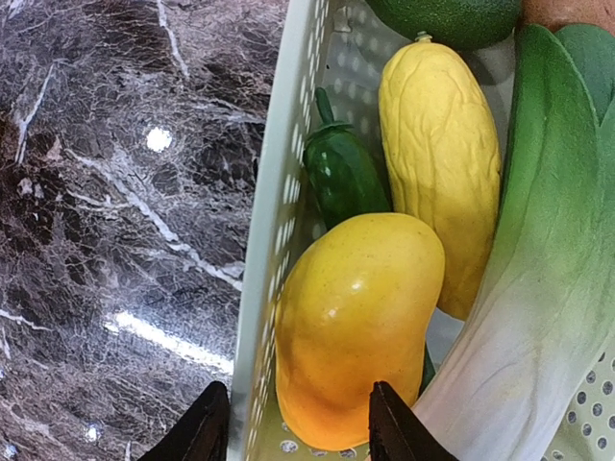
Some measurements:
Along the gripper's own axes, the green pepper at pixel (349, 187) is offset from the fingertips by 2 centimetres to the right, 5 centimetres up and 6 centimetres forward.
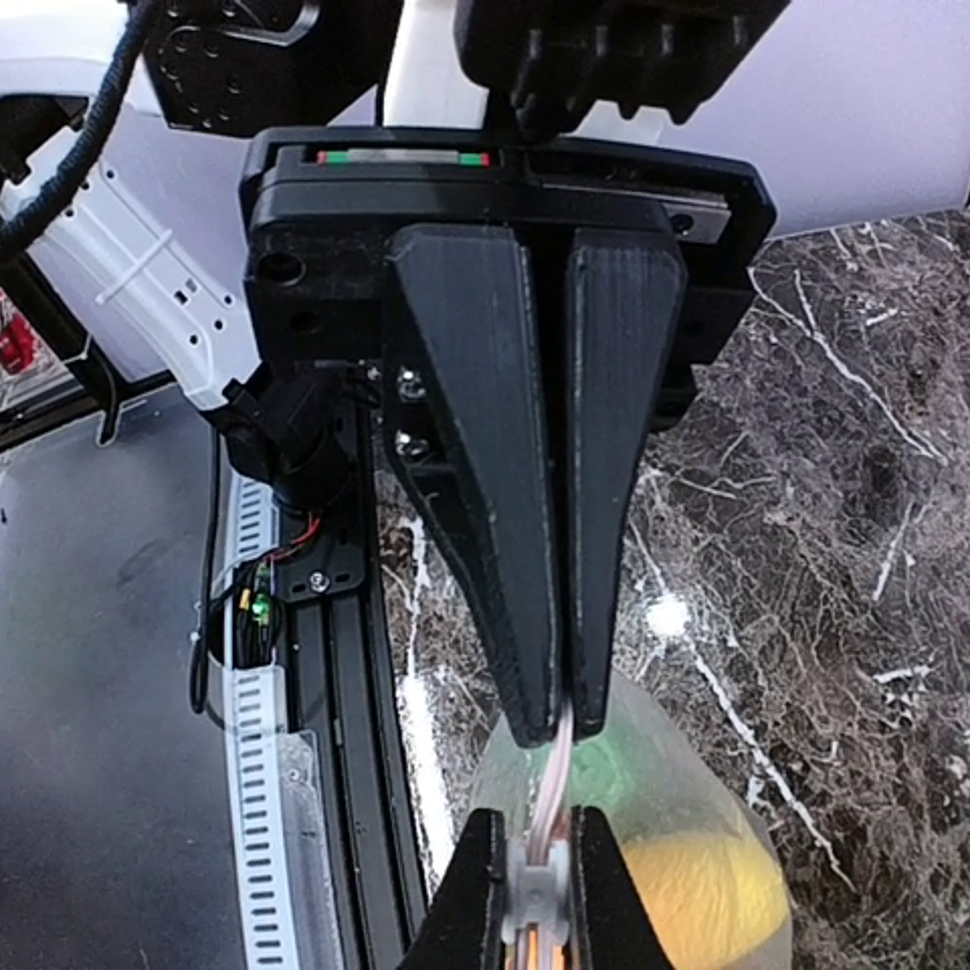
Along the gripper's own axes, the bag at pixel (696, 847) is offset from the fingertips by 5 centimetres to the right, 10 centimetres down and 6 centimetres forward.
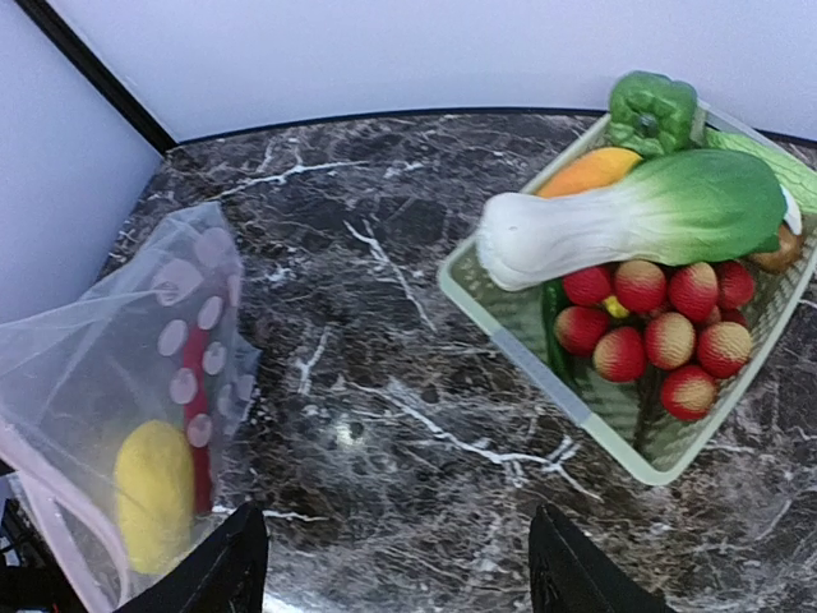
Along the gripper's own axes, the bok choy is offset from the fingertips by 19 centimetres to the right, 5 centimetres up and 17 centimetres forward.
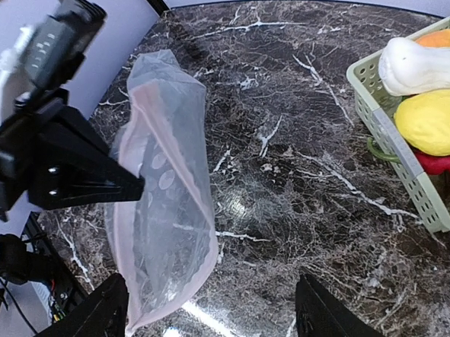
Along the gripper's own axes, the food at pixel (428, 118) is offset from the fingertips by 19 centimetres to the right, 4 centimetres up and 11 centimetres forward.
